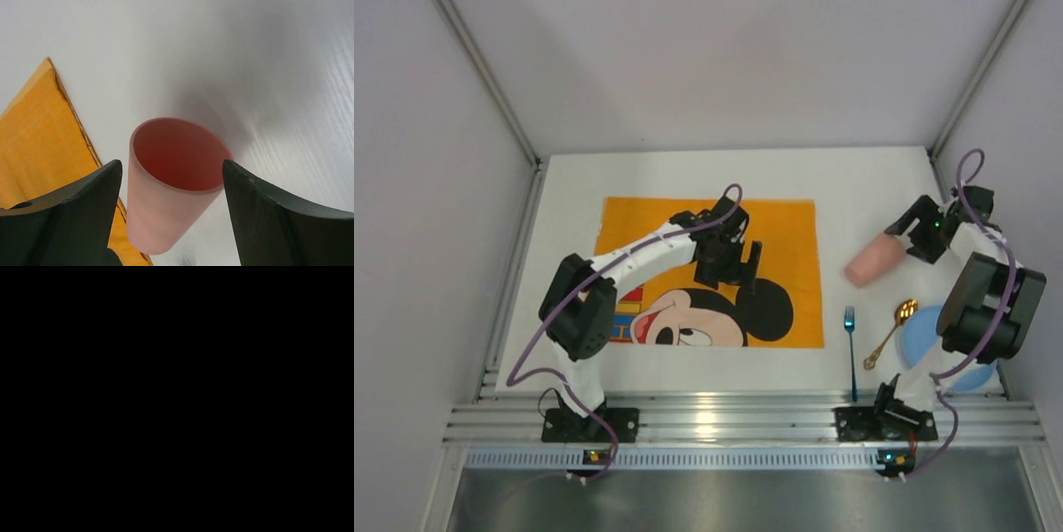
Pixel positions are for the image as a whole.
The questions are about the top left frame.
Is the cup @ (161,216) less than 20 millimeters from the gripper's fingertips?
No

